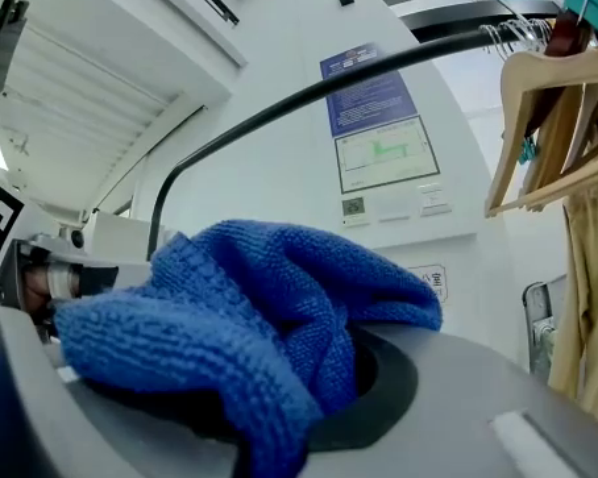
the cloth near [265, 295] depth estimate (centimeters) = 8.3
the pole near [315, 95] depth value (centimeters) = 24.3
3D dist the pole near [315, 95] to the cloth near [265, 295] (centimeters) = 28.3
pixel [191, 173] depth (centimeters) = 110.9
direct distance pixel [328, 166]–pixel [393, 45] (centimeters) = 60.6
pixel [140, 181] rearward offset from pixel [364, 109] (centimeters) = 104.5
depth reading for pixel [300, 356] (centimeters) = 7.7
